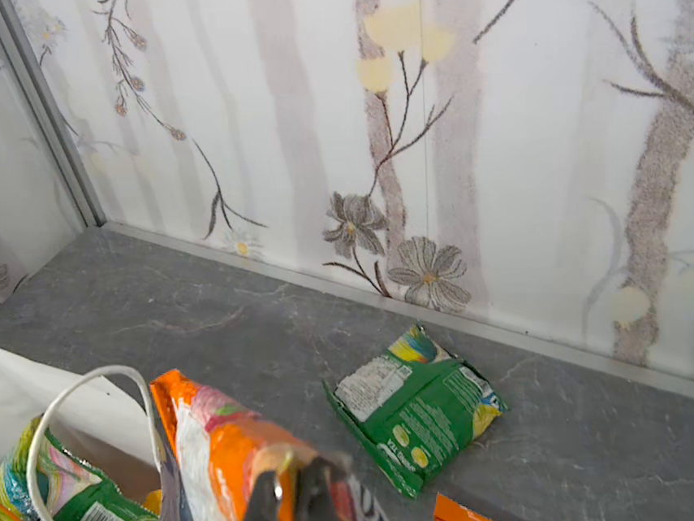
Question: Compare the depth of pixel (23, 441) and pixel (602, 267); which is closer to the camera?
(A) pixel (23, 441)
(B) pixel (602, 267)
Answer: A

